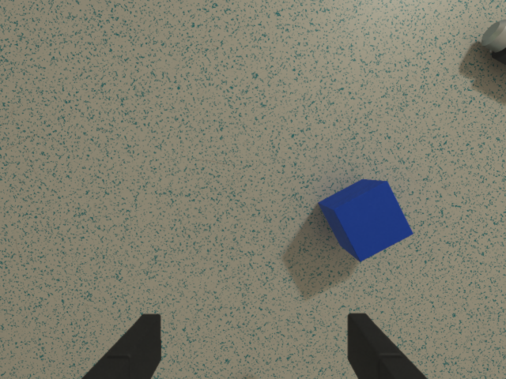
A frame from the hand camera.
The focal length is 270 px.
| required end effector move to reach the block | 6.4 cm right, then 5.2 cm up, then 3.0 cm forward |
